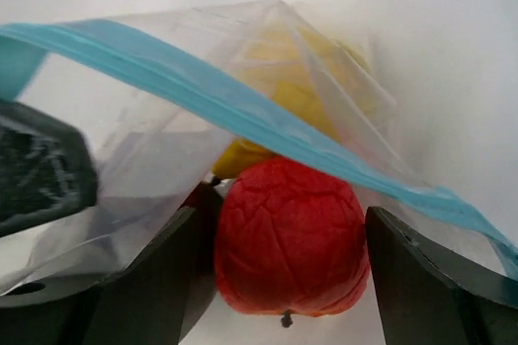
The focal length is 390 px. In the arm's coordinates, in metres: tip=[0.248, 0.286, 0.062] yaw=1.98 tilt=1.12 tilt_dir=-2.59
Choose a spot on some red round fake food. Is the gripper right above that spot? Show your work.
Red round fake food: pixel (290, 244)
Going straight down, the gripper lands at: (281, 216)
Error right in the picture ≈ 0.008 m
Error up in the picture ≈ -0.011 m
Picture right, in the arm's axes = (cos(yaw), sin(yaw)) = (cos(1.98), sin(1.98)) = (-0.398, 0.917)
Picture up, in the arm's axes = (-sin(yaw), cos(yaw)) = (-0.917, -0.398)
Move = error right × picture right + error up × picture up = 0.008 × (-0.398, 0.917) + (-0.011) × (-0.917, -0.398) = (0.007, 0.012) m
New position = tip + move = (0.248, 0.286) + (0.007, 0.012) = (0.255, 0.298) m
Length of the move = √(0.007² + 0.012²) = 0.014 m
Lined up (within 0.02 m)? 0.014 < 0.02, so yes
